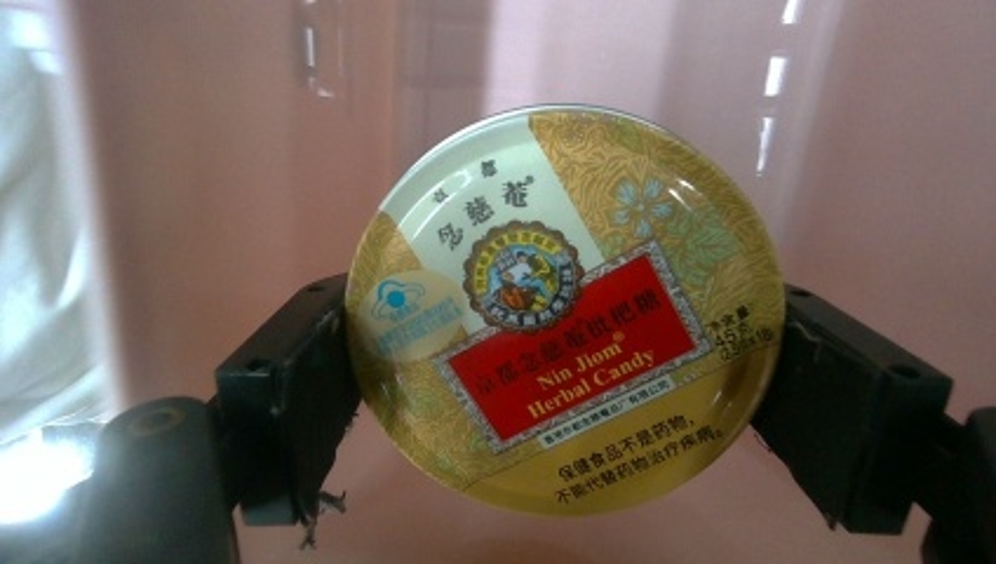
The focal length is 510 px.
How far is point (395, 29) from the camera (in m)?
0.178
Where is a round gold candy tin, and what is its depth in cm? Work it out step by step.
Position in the image: (564, 306)
Edge pixels: (373, 216), (754, 407)
Size in the image = √((754 - 373)² + (407 - 216)²) = 426 px
Real size ≈ 6.7 cm
Depth = focal length × real size / size in the image = 510 × 6.7 / 426 = 8.0 cm
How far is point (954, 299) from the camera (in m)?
0.188
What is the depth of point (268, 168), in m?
0.198
